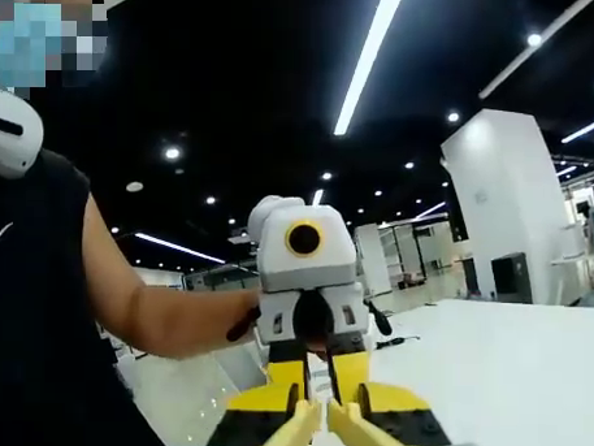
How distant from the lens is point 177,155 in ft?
9.94

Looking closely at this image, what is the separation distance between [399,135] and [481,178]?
3.890 feet

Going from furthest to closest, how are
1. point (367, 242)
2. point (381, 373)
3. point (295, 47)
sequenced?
point (367, 242)
point (295, 47)
point (381, 373)

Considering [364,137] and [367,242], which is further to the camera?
[367,242]

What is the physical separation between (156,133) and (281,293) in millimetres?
2989

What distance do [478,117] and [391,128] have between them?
1.09 metres

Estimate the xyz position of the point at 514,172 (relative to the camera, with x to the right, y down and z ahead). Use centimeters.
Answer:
(224.7, -64.5, 219.5)

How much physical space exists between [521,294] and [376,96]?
2.53 m

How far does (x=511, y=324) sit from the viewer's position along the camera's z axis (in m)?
0.81

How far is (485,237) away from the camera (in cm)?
269.4

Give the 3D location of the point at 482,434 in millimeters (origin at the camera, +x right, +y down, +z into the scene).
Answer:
(356, 404, 316)

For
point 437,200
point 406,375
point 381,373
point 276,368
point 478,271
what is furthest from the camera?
point 437,200

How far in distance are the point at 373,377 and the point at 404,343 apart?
34.2 cm

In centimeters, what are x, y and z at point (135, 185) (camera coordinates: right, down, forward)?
(-225.3, -59.9, 333.0)

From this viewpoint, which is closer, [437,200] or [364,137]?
[364,137]

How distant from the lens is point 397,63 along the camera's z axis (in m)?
2.09

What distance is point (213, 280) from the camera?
19.333ft

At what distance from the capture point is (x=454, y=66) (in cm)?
204.0

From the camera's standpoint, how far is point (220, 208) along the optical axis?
4620 millimetres

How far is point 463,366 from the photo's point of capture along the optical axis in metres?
0.65

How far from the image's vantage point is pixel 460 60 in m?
1.94

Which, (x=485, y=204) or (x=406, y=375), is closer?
(x=406, y=375)

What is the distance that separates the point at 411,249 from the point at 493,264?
3217 millimetres
